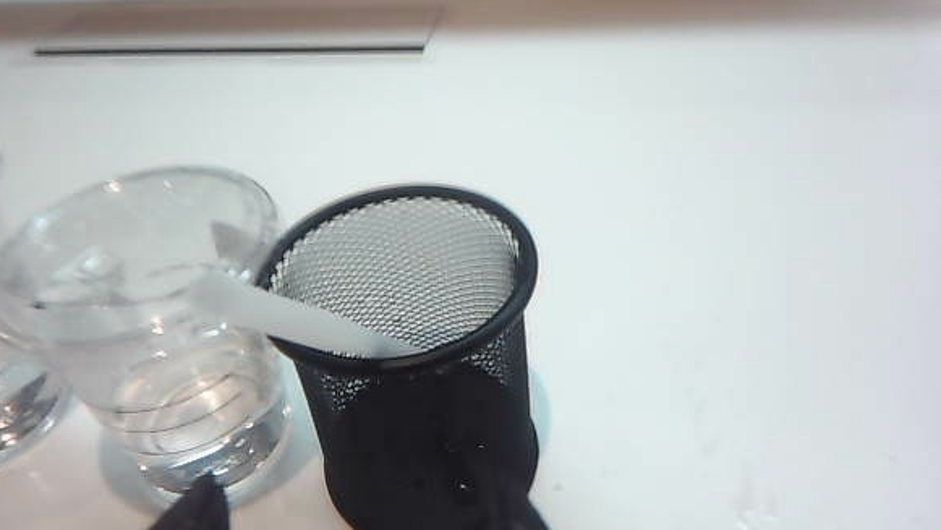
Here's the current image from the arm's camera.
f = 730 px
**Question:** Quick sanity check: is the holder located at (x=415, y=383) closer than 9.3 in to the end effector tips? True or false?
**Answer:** True.

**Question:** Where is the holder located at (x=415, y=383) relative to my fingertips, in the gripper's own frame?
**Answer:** 0.1 in right, 2.8 in down, 3.7 in forward.

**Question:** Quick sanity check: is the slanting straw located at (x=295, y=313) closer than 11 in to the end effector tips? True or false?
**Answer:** True.

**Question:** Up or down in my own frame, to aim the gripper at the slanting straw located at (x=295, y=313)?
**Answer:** Down.

